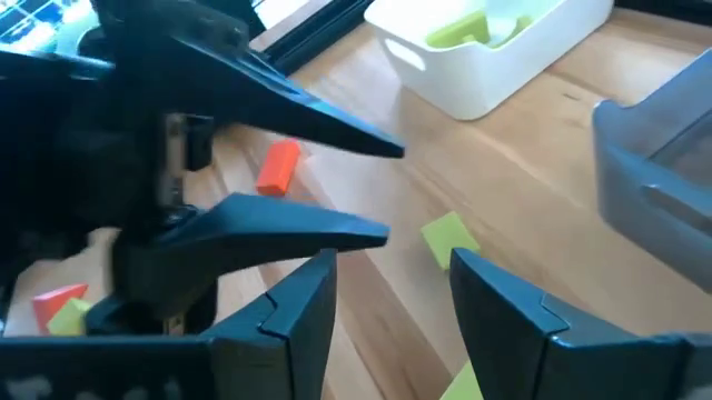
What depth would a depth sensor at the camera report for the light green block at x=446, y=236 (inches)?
10.6 inches.
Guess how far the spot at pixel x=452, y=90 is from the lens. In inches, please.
The spot at pixel x=452, y=90 sits about 11.9 inches away.
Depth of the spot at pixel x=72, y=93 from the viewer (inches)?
It's roughly 4.2 inches from the lens.
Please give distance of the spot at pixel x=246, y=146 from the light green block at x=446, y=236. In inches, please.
11.5 inches
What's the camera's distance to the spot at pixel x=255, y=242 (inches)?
4.9 inches.
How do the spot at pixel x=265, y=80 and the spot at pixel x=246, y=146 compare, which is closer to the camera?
The spot at pixel x=265, y=80, by the look of it.
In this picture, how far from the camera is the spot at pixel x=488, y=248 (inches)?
Looks like 10.0 inches.
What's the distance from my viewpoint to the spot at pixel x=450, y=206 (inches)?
11.2 inches or so.
